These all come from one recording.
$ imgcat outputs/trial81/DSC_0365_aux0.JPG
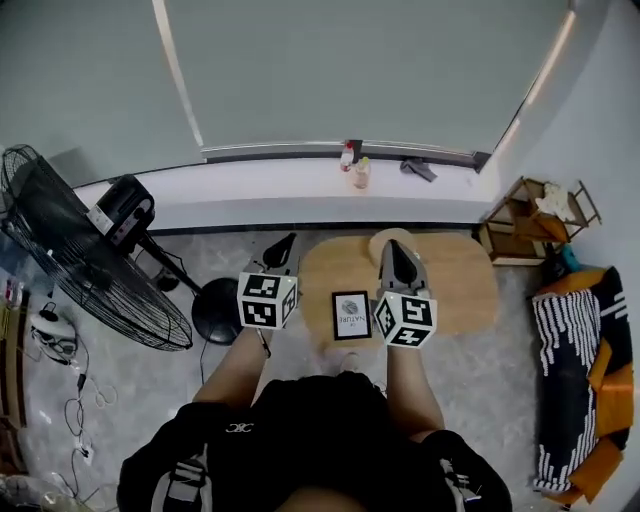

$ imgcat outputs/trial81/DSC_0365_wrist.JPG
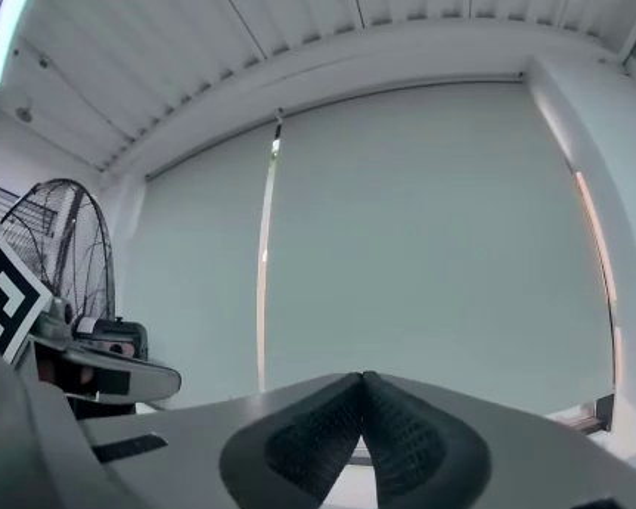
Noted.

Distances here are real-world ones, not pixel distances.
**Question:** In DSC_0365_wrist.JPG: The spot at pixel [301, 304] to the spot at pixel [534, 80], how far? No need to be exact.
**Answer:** 234cm.

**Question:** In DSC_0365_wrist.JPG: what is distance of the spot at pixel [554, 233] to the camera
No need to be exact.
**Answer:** 79cm.

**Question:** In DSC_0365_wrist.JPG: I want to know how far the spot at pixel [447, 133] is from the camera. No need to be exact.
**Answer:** 119cm.

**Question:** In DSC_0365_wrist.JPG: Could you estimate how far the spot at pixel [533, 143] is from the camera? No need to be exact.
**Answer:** 94cm.

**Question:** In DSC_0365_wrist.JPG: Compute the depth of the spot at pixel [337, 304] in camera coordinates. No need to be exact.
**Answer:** 117cm.

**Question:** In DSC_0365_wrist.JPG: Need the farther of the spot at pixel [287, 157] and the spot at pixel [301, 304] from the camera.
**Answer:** The spot at pixel [287, 157].

